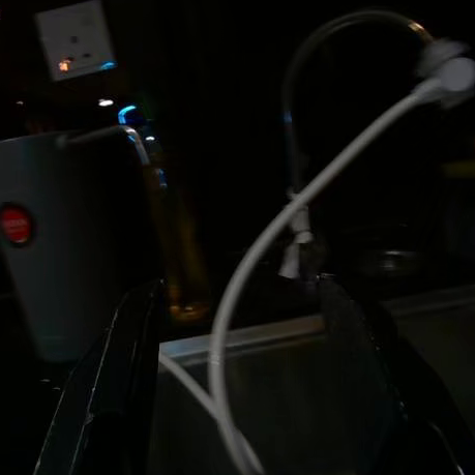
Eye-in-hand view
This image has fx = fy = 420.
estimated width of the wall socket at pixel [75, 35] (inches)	3
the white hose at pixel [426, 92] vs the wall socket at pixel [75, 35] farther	wall socket
